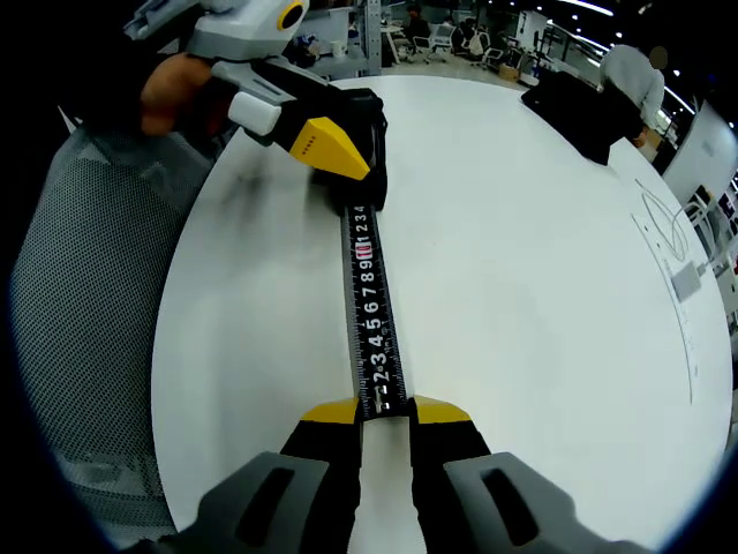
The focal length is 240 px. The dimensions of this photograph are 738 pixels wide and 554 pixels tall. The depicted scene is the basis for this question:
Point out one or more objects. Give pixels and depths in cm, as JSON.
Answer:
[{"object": "extended blade", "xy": [367, 294], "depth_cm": 13.7}]

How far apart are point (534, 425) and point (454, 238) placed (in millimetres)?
145

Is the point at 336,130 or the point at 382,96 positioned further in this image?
the point at 382,96

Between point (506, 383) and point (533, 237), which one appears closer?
point (506, 383)

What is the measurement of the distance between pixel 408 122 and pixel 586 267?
264 mm

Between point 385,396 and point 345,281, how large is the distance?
7.6 centimetres

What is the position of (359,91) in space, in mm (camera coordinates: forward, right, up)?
(136, -14, 137)

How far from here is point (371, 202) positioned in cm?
17.9

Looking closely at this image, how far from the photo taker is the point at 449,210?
0.19 meters

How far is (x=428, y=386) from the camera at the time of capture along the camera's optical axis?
0.423 feet

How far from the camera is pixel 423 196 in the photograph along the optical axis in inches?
7.75

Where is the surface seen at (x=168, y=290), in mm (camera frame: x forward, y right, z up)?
(162, -190, -6)

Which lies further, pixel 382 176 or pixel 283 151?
pixel 283 151

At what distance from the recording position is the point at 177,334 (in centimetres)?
14.3

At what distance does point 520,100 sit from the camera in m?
0.36

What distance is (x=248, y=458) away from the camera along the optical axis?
0.11 metres

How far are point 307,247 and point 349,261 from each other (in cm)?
4.3

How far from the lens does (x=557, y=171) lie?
22.8 centimetres
